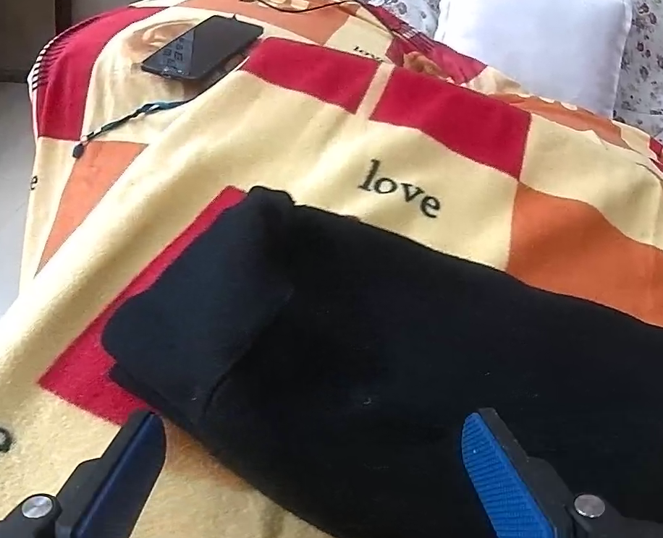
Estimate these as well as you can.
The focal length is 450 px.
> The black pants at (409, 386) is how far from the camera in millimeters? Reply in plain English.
Somewhere near 165 mm.
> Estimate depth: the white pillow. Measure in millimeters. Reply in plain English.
I'd estimate 670 mm.
